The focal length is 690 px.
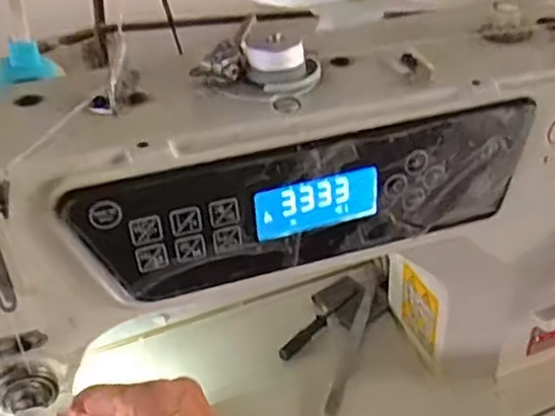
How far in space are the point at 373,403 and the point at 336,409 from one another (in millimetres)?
27

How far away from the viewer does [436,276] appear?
1.288ft

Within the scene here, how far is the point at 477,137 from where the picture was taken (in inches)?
12.15

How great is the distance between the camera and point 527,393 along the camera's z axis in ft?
1.371

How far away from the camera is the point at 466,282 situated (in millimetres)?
387

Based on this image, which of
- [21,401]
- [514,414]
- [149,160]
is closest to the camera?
[149,160]

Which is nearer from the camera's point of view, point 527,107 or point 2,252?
point 2,252

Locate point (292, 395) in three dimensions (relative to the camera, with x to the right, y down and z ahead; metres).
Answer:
(0.010, 0.119, 0.435)

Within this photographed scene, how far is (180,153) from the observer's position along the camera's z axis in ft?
0.893

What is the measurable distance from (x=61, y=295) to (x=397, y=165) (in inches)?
6.01

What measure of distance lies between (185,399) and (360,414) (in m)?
0.126

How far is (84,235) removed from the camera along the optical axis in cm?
27.2

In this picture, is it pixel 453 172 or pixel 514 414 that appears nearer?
pixel 453 172

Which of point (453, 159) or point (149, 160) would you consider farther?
point (453, 159)

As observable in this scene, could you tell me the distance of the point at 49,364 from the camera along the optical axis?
0.307 metres

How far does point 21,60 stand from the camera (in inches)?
13.80

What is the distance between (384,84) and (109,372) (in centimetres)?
26.5

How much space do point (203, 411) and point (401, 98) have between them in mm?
187

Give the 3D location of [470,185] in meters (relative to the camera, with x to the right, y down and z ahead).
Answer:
(0.092, -0.011, 0.323)

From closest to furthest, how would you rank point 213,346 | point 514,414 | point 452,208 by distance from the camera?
point 452,208 → point 514,414 → point 213,346

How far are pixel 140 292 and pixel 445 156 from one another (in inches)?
5.79

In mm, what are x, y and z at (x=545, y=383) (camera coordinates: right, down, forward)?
(171, 111, 419)

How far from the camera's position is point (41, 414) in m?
0.281
